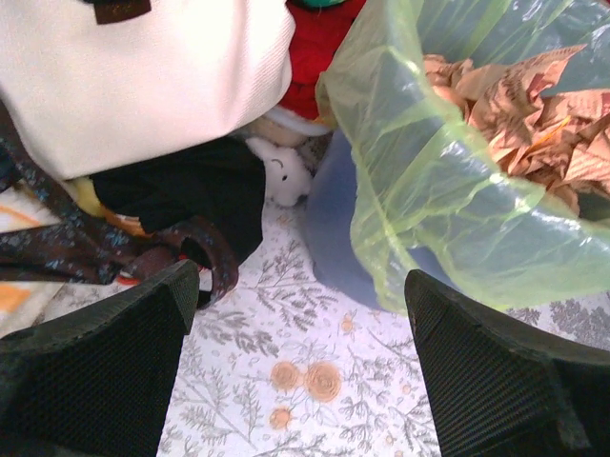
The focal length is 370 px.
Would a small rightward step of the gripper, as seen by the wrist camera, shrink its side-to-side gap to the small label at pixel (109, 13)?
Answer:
no
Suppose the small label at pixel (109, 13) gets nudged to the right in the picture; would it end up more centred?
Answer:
yes
